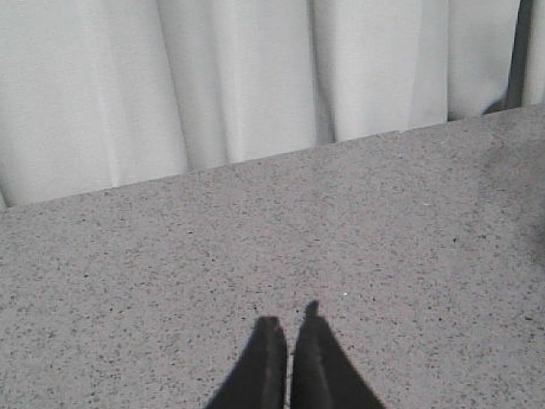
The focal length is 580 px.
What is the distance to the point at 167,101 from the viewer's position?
505mm

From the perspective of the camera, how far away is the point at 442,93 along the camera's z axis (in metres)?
0.61

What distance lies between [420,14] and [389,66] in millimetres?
55

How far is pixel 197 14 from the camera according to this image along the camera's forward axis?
19.36 inches

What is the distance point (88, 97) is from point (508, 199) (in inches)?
14.43

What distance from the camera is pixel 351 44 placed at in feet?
1.78

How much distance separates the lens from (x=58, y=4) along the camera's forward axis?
0.44m

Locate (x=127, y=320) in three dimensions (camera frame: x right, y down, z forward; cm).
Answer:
(-9.8, 7.8, 40.1)

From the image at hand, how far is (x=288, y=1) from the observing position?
0.50 meters

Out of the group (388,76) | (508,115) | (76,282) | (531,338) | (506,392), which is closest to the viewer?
(506,392)

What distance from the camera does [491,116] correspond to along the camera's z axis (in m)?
0.63

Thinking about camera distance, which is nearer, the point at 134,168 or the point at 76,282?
the point at 76,282

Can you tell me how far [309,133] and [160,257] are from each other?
217 millimetres

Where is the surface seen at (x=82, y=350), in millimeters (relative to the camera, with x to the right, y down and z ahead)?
(-121, 93, 382)

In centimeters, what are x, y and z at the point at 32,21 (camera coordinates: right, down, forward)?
(-18.3, -14.0, 45.3)

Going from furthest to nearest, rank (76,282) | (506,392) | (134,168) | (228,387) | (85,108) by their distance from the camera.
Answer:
1. (134,168)
2. (85,108)
3. (76,282)
4. (506,392)
5. (228,387)

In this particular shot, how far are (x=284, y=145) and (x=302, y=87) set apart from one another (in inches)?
2.39

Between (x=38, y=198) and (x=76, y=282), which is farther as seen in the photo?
(x=38, y=198)

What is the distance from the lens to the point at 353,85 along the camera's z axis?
1.860 feet

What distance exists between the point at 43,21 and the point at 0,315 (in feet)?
0.72

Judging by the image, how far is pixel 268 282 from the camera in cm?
42.7

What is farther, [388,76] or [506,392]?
[388,76]

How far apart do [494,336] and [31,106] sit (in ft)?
1.31
